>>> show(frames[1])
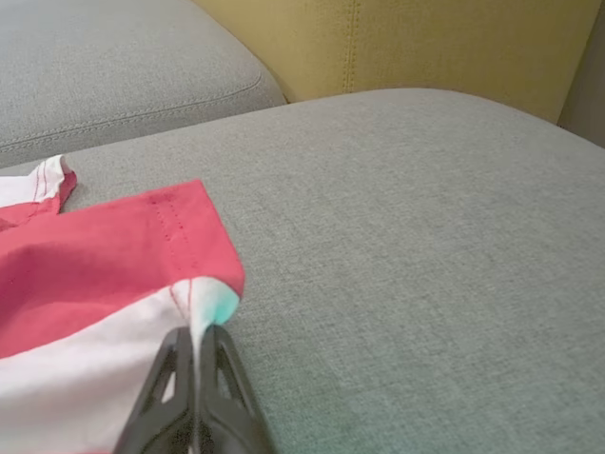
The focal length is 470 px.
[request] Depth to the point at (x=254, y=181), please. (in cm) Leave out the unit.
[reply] 27.5
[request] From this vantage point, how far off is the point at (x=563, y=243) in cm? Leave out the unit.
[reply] 23.9
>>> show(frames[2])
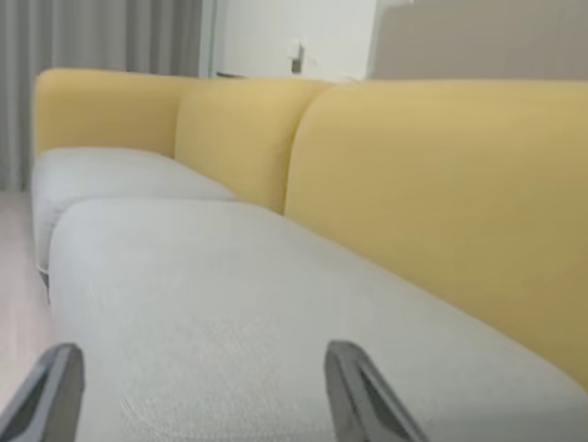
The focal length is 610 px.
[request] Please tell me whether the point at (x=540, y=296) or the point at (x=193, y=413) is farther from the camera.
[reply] point at (x=540, y=296)
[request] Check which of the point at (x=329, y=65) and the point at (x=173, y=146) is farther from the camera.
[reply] point at (x=173, y=146)
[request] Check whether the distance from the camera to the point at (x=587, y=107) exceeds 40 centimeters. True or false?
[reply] true
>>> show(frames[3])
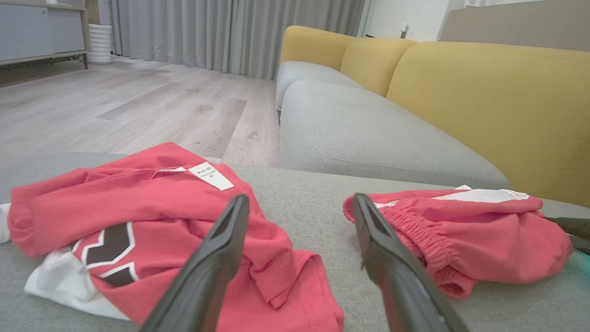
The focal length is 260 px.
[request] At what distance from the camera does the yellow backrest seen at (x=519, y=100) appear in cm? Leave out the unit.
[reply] 72.3
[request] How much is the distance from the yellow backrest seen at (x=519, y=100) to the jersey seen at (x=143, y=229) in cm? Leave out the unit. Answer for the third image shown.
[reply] 94.9
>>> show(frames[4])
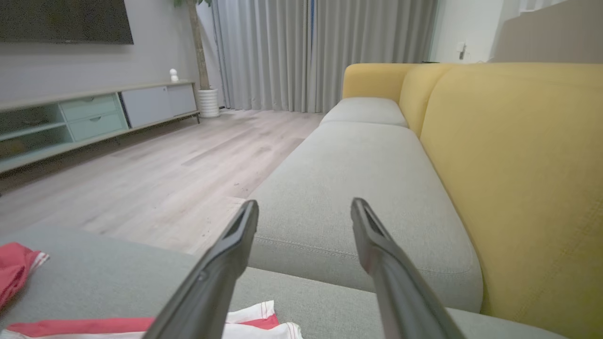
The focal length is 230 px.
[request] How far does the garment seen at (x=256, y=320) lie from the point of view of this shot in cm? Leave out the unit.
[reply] 28.1
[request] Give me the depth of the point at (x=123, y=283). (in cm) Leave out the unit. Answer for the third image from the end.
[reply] 83.6
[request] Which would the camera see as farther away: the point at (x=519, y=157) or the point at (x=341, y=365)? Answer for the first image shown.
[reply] point at (x=519, y=157)
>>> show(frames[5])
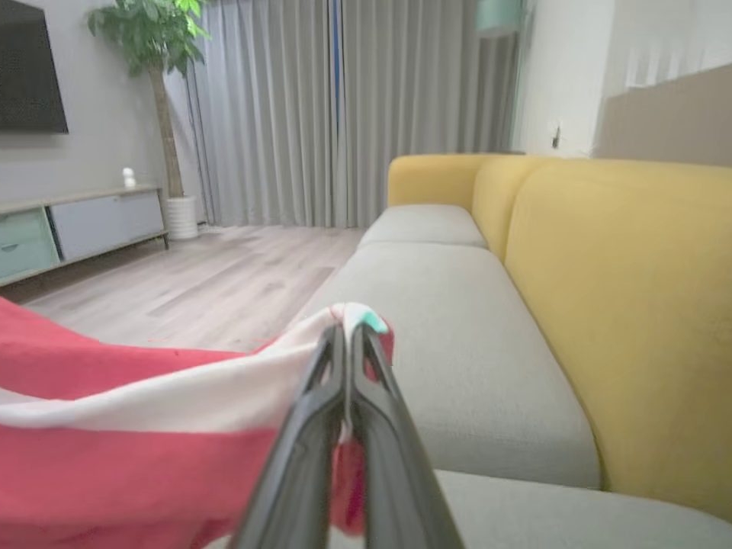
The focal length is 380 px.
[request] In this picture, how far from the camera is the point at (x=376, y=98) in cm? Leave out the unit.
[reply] 335.6
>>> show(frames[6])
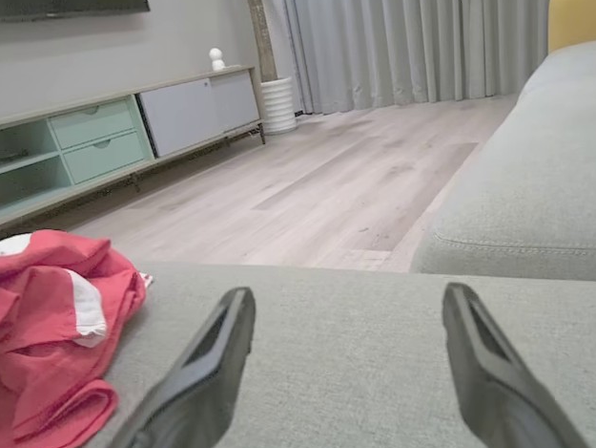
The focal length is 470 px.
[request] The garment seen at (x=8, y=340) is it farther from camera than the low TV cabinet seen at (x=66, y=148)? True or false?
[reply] false
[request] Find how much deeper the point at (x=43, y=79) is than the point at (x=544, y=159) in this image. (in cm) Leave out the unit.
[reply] 169.9
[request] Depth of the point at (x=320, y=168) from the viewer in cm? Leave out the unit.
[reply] 230.8
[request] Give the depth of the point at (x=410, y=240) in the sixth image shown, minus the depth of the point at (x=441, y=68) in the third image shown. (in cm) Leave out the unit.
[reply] 20.8
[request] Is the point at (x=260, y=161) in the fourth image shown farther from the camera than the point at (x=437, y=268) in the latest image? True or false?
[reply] true
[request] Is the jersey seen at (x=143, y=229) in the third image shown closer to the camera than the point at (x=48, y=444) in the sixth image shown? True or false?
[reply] true
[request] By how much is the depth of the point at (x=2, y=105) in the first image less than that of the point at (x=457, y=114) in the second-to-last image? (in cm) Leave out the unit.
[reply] 282.2
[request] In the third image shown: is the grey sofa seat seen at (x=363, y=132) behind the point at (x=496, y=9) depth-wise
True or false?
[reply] false
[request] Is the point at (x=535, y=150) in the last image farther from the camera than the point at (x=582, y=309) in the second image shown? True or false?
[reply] false
